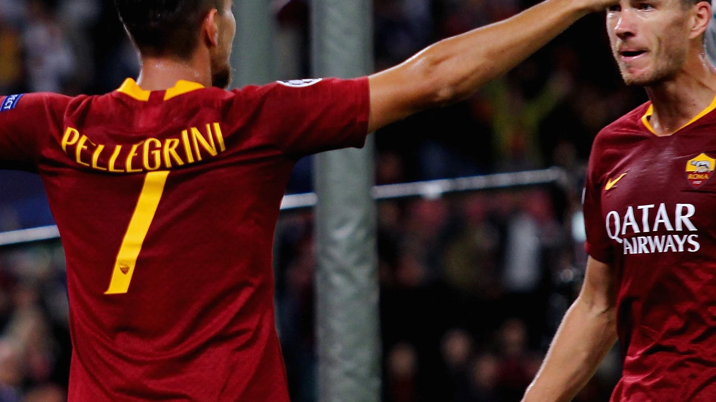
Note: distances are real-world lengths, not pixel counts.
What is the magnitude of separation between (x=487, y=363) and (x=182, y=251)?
13699 mm

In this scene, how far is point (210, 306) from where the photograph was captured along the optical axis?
19.7ft

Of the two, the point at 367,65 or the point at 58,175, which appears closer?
the point at 58,175

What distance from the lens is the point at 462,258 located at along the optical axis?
22.3m

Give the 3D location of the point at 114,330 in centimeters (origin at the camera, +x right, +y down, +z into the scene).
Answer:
(-55, 29, 610)

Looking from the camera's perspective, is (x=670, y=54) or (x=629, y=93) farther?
(x=629, y=93)

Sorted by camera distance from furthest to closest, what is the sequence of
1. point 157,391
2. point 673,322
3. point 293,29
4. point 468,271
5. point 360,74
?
point 293,29 > point 468,271 > point 360,74 > point 673,322 > point 157,391

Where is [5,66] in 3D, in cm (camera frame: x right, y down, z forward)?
(-359, -137, 2746)

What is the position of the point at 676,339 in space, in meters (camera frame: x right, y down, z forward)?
(0.87, 0.38, 7.38)

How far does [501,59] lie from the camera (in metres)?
6.10

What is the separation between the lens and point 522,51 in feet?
20.1

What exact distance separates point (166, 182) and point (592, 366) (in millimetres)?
2346

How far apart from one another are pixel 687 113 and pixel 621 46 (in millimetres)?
270

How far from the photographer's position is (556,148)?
947 inches

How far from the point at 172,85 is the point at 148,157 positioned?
290 millimetres

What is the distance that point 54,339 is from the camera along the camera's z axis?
21.0 metres

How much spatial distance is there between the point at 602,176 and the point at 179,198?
2.18 meters

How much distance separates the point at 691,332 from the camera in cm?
733

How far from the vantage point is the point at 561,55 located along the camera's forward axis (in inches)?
995

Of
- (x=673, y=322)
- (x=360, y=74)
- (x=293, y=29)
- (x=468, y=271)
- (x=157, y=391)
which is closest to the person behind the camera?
(x=157, y=391)

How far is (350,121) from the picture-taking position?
19.9 ft

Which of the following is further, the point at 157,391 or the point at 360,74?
the point at 360,74

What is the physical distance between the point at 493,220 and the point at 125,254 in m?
16.5
